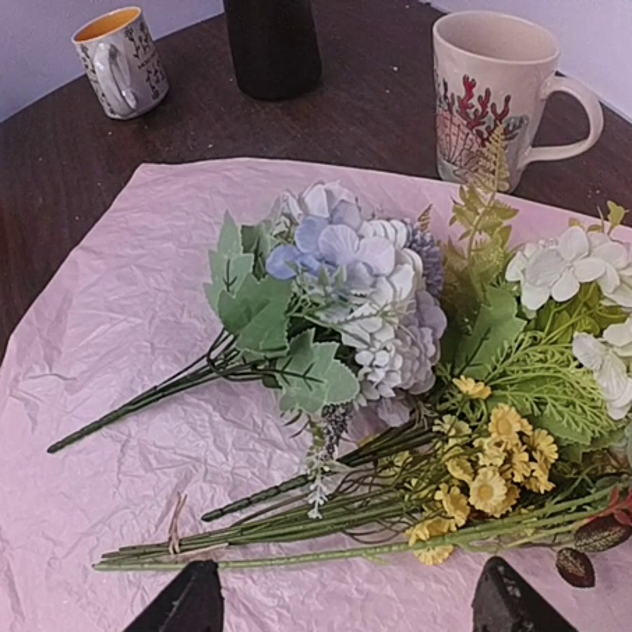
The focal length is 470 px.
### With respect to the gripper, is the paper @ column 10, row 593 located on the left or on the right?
Left, no doubt.

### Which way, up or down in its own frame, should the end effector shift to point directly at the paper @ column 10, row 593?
Move down.

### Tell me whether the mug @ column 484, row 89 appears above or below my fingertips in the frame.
The mug @ column 484, row 89 appears above the fingertips in the frame.

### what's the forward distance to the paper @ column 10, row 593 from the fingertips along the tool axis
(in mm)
About 82 millimeters.

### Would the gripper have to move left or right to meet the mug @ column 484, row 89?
Hmm, right.

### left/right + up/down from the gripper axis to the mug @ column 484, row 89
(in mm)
Move 96 millimeters to the right and 123 millimeters up.

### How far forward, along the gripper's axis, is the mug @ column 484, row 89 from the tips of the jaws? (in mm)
That'd be 259 millimeters.

